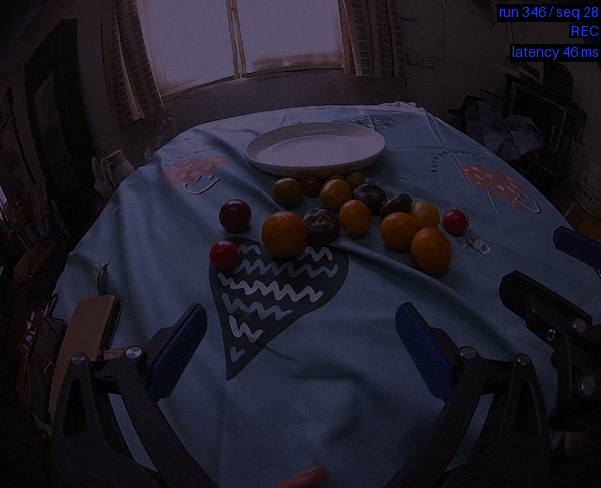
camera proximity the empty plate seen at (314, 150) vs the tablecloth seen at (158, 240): The tablecloth
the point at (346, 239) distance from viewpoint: 24.0 cm
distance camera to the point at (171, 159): 49.3 cm
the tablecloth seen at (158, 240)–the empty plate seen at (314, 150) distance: 31.6 cm
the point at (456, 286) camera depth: 17.7 cm
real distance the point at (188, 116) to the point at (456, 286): 139.6 cm
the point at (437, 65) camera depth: 90.0 cm
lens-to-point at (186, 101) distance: 100.9 cm
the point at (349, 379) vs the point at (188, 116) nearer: The point at (349, 379)
